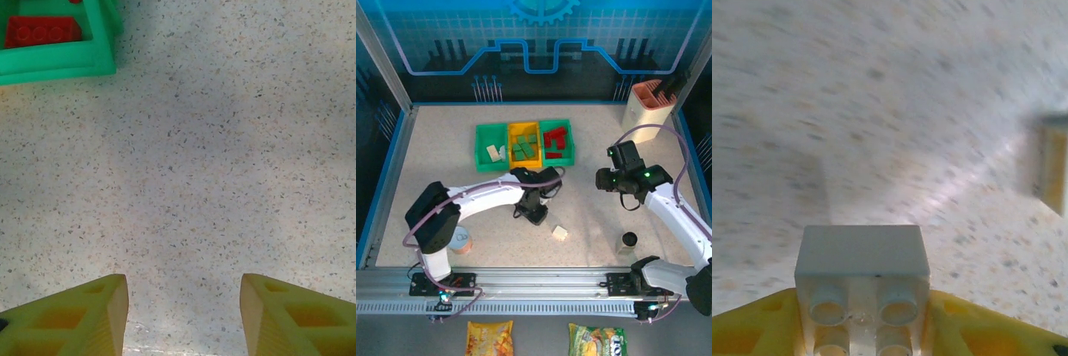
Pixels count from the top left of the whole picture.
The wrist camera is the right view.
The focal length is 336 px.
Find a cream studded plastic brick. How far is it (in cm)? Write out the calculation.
Position in the image: (863, 265)
Opposite edges: (798, 294), (928, 294)
Size in pixels = 928 - 798 = 130 px
Real size ≈ 3.1 cm
Depth = focal length × real size / size in pixels = 336 × 3.1 / 130 = 8.0 cm
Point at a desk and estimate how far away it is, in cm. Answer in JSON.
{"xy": [756, 109], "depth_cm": 12.0}
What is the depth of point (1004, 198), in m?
0.133
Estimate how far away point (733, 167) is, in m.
0.128
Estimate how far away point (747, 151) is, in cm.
12.6
